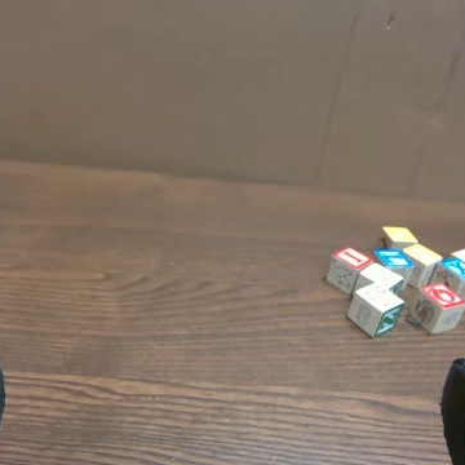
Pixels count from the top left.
What is the Euclidean distance between the pale whitish block seen at <375, 310> and the pale cube seen at <438, 305>?
Around 6.0 centimeters.
need width of the pale cube seen at <438, 305>
Around 4.0 centimeters.
Quick check: width of the pale whitish block seen at <375, 310>?
Around 4.5 centimeters.
